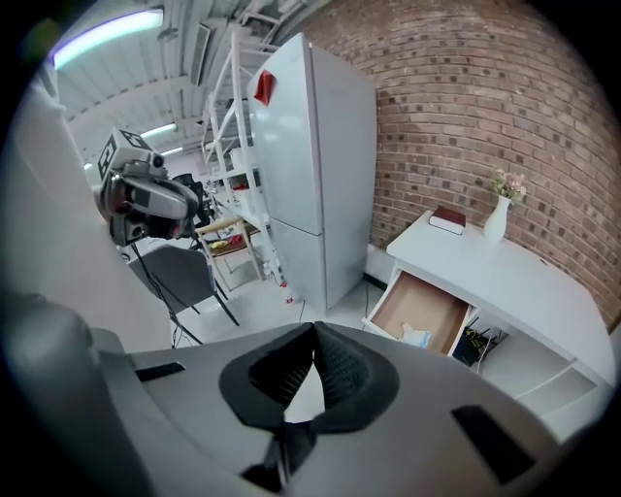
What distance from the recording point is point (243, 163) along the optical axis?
1045 millimetres

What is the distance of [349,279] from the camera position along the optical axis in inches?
47.07

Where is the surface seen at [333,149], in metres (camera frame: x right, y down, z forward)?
(0.096, -0.442, 0.576)

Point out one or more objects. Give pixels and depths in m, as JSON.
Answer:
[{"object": "drawer", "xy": [412, 303], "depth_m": 0.533}, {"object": "wad", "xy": [416, 338], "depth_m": 0.431}]

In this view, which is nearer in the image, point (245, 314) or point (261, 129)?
point (261, 129)

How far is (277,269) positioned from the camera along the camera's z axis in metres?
1.364

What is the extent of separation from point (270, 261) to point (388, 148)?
1.313 m

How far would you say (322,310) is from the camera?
1085 millimetres

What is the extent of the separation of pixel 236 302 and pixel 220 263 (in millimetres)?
832

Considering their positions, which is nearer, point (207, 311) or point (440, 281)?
point (440, 281)

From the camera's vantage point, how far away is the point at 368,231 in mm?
1109

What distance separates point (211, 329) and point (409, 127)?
6.831 feet

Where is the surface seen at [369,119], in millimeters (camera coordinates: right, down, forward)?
(333, -749, 662)

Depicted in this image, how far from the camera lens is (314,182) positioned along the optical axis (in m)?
0.582

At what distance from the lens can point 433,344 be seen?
40.4cm

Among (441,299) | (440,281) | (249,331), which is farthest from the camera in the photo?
(249,331)

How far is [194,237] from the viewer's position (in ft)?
6.386

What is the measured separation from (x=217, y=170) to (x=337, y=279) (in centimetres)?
278.0
